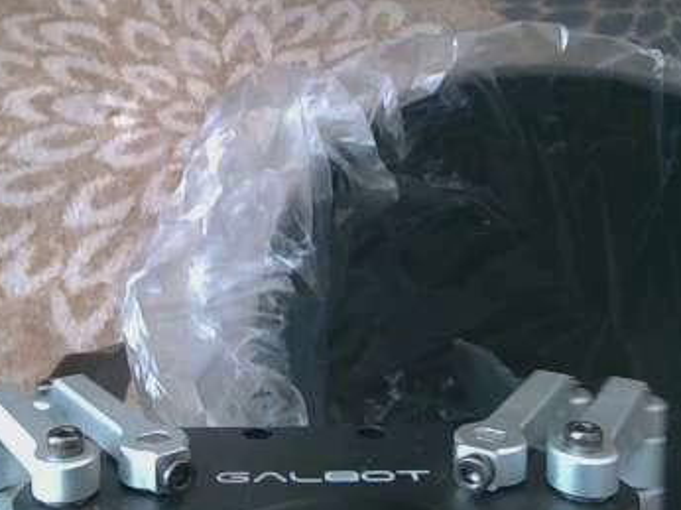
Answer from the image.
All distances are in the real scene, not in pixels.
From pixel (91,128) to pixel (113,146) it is 1.0 inches.
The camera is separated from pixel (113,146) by 21.6 inches.
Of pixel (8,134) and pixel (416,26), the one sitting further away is pixel (416,26).
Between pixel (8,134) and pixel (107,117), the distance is 2.9 inches.
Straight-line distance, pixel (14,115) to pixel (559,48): 16.9 inches.
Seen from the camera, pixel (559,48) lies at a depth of 10.4 inches.
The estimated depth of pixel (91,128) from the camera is 21.9 inches.
